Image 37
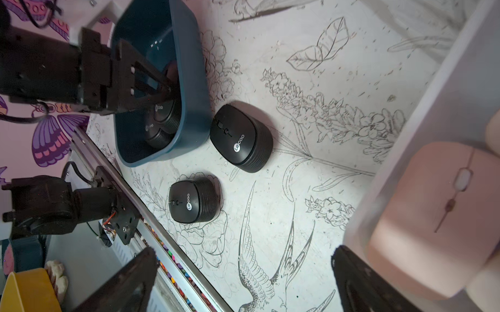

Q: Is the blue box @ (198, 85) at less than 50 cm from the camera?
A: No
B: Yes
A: B
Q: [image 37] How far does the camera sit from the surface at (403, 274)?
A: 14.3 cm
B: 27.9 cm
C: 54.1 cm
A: A
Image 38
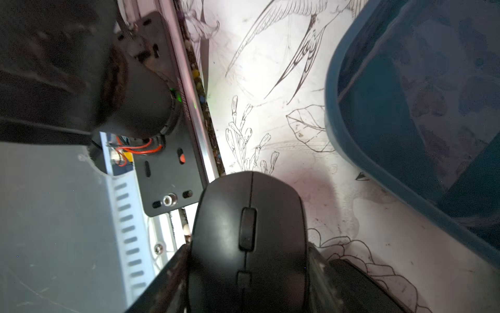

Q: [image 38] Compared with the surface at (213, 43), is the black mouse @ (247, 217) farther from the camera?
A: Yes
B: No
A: B
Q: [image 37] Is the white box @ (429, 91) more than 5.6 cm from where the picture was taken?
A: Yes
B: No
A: A
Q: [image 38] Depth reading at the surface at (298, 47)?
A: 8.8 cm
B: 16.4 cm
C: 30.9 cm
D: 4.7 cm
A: B
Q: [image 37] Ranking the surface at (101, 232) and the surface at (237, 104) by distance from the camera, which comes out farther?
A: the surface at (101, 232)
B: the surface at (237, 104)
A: A
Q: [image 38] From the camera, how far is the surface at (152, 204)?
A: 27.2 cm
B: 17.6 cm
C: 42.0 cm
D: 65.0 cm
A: B
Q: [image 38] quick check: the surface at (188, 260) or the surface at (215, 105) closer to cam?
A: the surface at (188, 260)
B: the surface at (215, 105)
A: A
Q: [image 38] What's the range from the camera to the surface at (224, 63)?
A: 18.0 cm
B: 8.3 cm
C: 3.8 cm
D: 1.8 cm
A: A
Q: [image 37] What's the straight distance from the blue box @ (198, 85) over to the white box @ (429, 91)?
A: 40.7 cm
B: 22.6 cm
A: B
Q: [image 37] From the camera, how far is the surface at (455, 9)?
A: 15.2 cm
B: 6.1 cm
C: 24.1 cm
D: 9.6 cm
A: A
